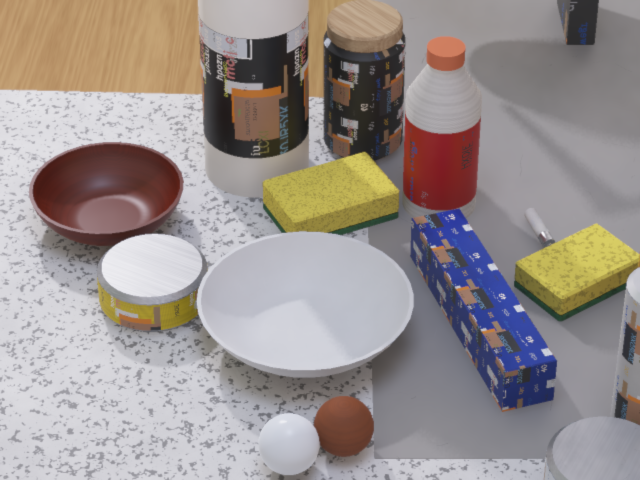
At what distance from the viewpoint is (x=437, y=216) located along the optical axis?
5.160 ft

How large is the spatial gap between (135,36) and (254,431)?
172.6cm

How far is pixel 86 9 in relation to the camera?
3.15 m

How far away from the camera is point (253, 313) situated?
1.53m

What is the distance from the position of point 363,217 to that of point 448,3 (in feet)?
1.19

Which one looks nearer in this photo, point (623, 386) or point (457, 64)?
point (623, 386)

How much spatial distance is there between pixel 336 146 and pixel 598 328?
0.976 ft

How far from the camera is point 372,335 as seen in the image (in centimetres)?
150.8

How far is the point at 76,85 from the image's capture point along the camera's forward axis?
2979 mm

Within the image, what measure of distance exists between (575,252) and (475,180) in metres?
0.11

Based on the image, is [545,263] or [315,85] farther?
[315,85]

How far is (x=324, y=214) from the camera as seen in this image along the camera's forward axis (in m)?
1.60

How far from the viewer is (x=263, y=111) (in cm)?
160.7

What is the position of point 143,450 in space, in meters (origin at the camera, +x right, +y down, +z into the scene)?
(-0.126, 0.150, 1.422)

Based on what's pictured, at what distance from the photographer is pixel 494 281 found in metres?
1.51

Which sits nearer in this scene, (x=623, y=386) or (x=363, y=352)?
(x=623, y=386)

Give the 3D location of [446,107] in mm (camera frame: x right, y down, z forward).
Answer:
(99, -104, 1563)
